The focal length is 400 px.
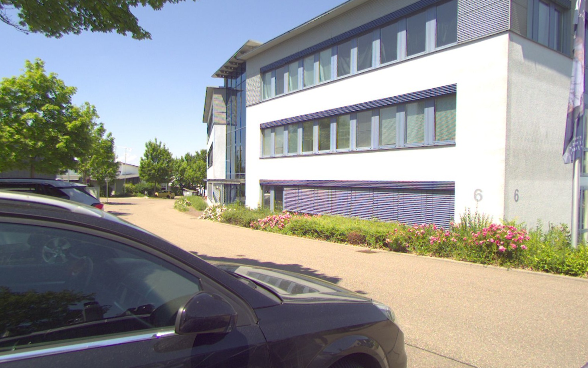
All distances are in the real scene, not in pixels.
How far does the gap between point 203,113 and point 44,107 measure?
82.6 ft

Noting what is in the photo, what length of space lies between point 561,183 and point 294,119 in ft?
38.3

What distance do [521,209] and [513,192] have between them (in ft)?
2.70

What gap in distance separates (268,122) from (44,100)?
12.8m

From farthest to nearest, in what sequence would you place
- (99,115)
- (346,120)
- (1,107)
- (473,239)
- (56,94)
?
(99,115), (56,94), (1,107), (346,120), (473,239)

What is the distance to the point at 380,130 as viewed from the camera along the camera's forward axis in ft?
54.9

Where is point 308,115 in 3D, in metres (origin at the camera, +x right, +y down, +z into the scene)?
(0.70, -3.30, 20.04)

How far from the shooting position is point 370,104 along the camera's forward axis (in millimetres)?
16977

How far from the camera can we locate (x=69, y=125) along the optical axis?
2127cm

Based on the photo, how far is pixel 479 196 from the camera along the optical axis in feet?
44.0

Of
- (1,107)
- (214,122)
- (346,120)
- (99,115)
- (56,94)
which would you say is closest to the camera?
(346,120)

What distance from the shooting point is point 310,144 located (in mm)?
21087

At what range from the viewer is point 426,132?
15019mm

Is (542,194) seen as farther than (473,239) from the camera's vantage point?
Yes

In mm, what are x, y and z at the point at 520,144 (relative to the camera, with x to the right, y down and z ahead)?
(7079, -1196, 13171)

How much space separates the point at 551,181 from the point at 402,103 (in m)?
5.68

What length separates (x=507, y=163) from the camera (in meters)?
12.7

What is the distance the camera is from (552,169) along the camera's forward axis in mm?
14604

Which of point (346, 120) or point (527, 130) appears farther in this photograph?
point (346, 120)

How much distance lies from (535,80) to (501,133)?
247 cm

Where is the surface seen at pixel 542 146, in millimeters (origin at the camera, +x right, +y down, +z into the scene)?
(8263, -1187, 14086)

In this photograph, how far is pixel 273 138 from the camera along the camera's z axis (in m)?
22.8

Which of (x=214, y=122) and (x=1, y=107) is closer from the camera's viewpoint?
(x=1, y=107)
